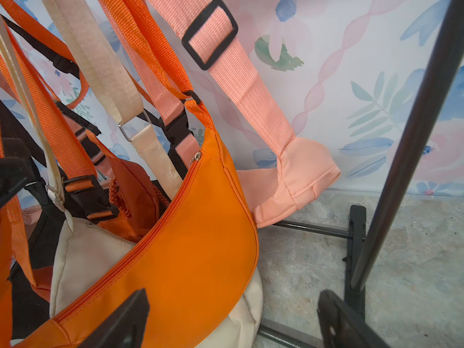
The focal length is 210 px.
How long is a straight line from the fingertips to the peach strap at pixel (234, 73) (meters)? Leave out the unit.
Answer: 0.171
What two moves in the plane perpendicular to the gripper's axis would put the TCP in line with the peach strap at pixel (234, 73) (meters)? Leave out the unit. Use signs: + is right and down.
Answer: (-0.004, -0.088)
